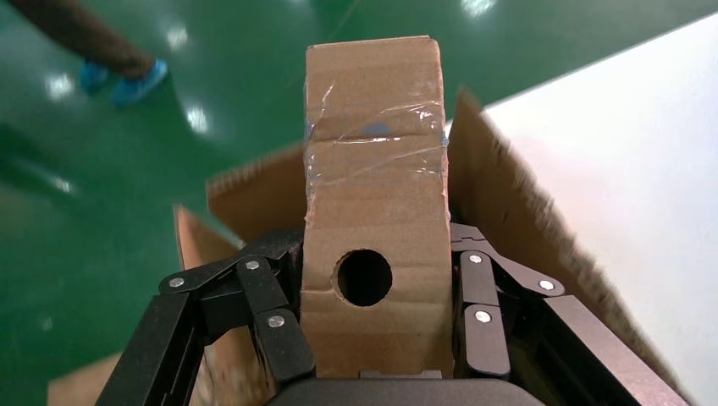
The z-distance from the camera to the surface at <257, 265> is 0.118 metres.
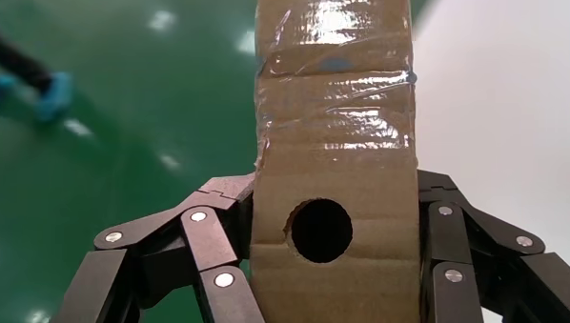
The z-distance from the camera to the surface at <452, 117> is 0.541 metres.
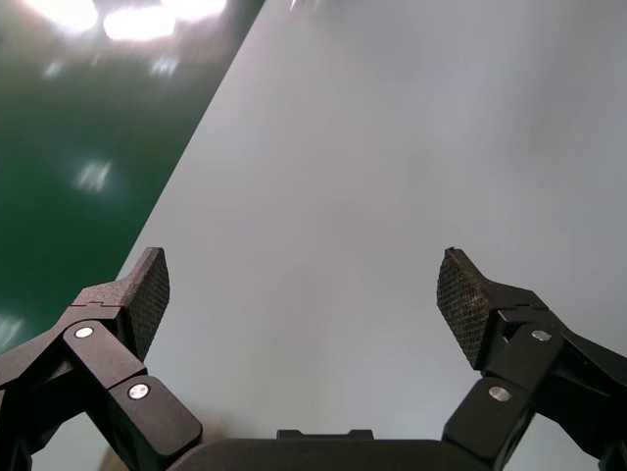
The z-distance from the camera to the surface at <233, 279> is 0.471 metres.
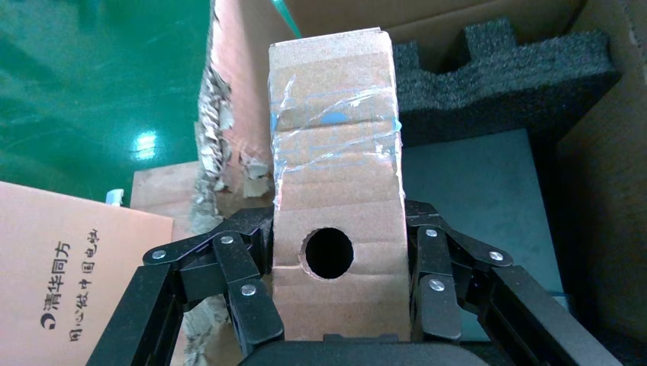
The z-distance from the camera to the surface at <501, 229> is 0.338 metres.
